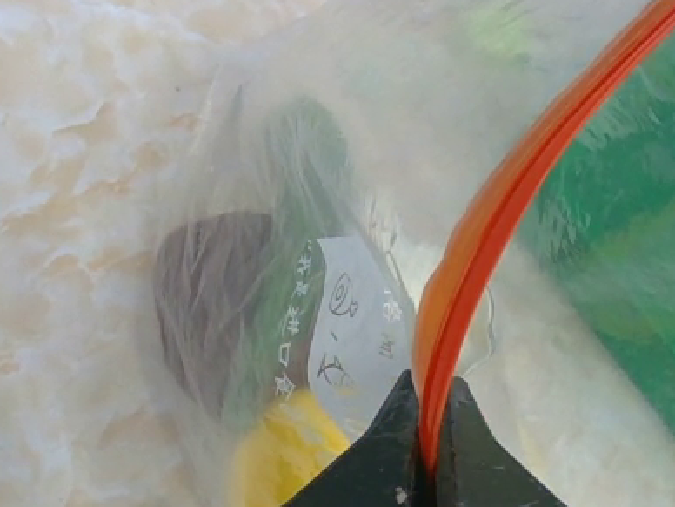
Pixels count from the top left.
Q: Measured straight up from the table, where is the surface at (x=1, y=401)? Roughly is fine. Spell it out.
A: zero centimetres
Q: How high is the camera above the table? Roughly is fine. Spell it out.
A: thirty-three centimetres
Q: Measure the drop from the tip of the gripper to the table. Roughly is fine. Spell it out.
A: twenty centimetres
